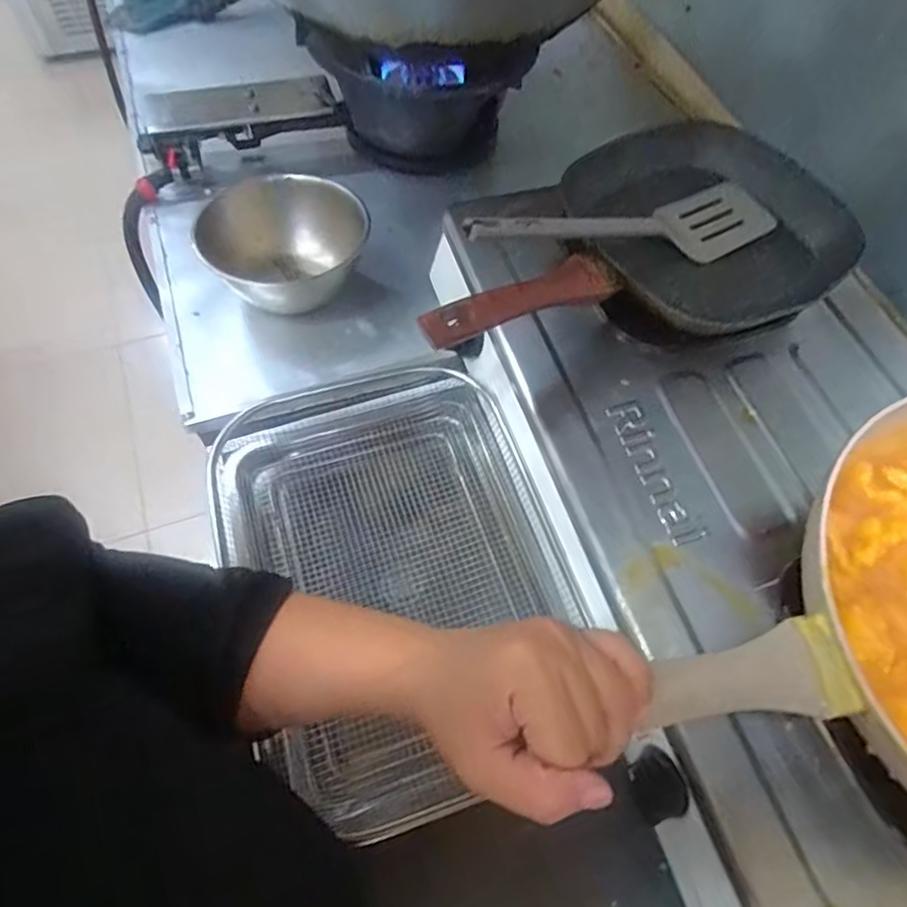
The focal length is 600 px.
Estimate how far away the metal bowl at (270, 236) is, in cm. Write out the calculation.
Edges: (192, 235), (369, 235)
True size ≈ 20.6 cm
Size in the image = 369 - 192 = 177 px
Depth = focal length × true size / size in the image = 600 × 20.6 / 177 = 69.8 cm
